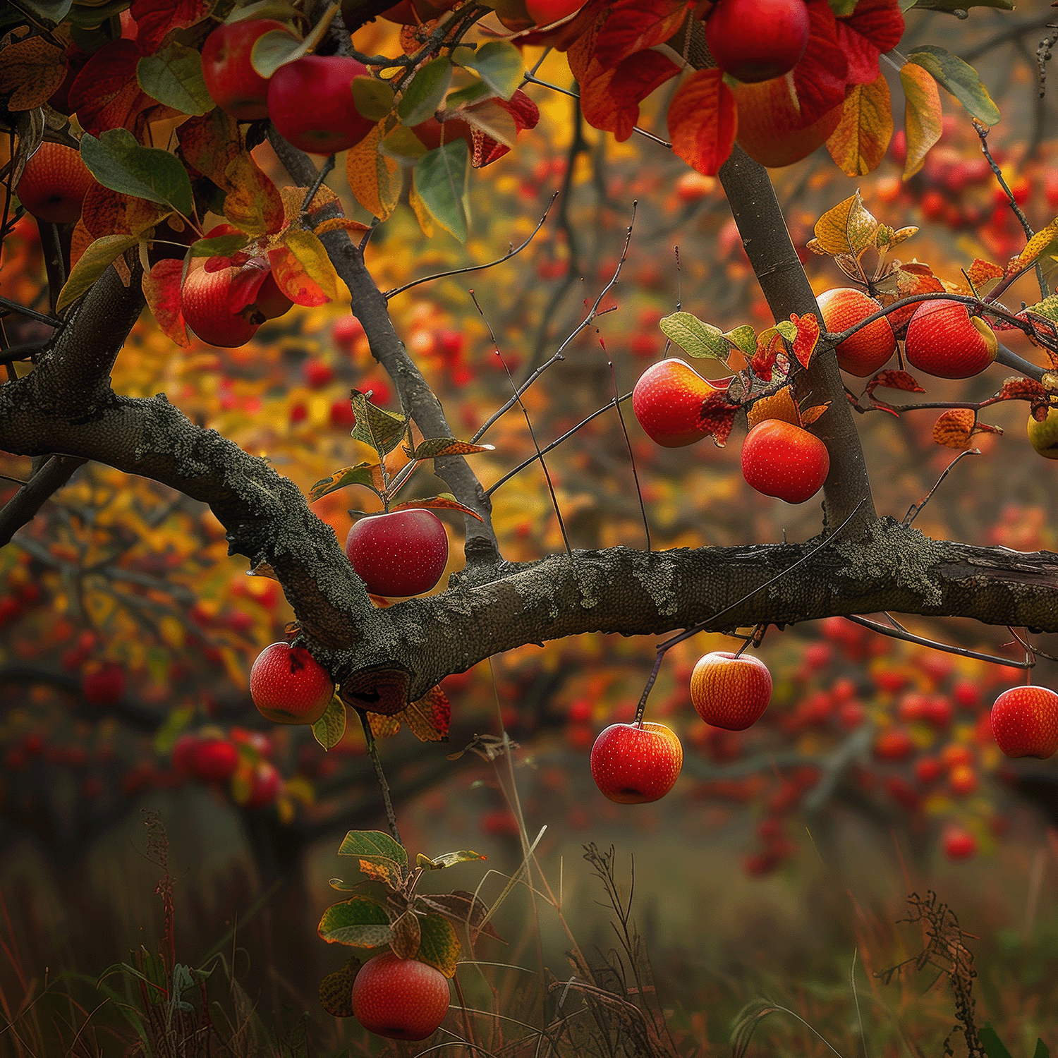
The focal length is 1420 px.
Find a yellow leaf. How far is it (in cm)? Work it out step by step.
Position in the image: (920, 114)
Edges: (912, 175), (920, 65)
Apparent size = sqrt((920 - 912)^2 + (175 - 65)^2) = 110 px
Actual size: about 7.1 cm
Depth = focal length * actual size / apparent size = 1420 * 7.1 / 110 = 91.7 cm
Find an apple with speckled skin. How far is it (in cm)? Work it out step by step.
Position in the image: (398, 552)
Edges: (346, 554), (448, 549)
Apparent size = sqrt((448 - 346)^2 + (554 - 549)^2) = 102 px
Actual size: about 8.4 cm
Depth = focal length * actual size / apparent size = 1420 * 8.4 / 102 = 116.9 cm
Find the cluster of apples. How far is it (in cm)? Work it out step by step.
Position in the image: (761, 448)
Edges: (636, 383), (824, 480)
Apparent size = sqrt((824 - 636)^2 + (480 - 383)^2) = 212 px
Actual size: about 17.6 cm
Depth = focal length * actual size / apparent size = 1420 * 17.6 / 212 = 117.9 cm
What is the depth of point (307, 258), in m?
0.89
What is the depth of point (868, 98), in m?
0.88
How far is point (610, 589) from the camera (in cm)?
122.1
